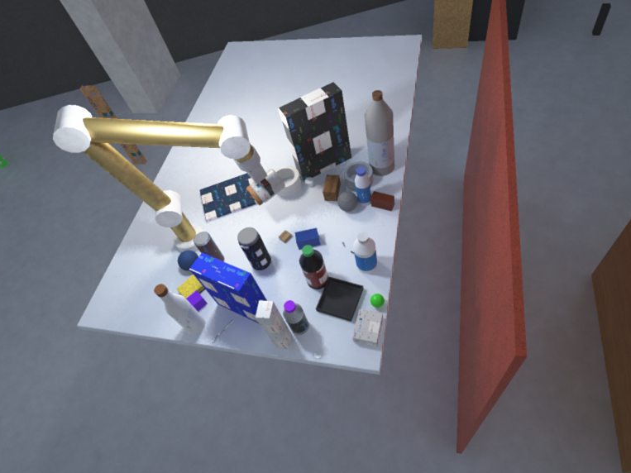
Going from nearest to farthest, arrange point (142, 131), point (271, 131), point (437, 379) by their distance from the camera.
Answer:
point (142, 131) < point (271, 131) < point (437, 379)

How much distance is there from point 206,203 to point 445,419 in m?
1.37

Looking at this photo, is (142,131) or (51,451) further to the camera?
(51,451)

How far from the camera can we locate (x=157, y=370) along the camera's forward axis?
2.25m

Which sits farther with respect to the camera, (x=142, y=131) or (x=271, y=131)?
(x=271, y=131)

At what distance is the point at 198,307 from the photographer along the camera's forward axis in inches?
51.29

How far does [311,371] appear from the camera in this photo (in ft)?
6.90

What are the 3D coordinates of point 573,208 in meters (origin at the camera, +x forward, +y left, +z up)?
(2.361, -1.422, 0.153)

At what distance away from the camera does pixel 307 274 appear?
121.9 centimetres

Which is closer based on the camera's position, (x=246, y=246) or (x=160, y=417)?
(x=246, y=246)

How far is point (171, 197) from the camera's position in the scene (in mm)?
1312

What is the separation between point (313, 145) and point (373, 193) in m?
0.26

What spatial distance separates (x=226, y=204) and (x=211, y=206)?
0.180ft

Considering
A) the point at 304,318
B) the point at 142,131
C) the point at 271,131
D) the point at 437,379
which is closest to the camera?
the point at 142,131

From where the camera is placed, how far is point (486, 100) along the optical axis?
65.73 inches

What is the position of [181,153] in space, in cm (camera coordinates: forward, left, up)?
(173.8, 53.8, 33.4)

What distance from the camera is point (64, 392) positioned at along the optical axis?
2.27 meters

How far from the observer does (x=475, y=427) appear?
1.36 meters

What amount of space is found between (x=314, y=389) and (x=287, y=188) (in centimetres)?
106.1

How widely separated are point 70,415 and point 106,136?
1.77m

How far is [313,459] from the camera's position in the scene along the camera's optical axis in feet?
6.18

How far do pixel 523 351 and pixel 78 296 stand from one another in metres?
2.55

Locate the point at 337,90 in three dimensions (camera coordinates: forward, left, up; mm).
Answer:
(1328, -66, 450)
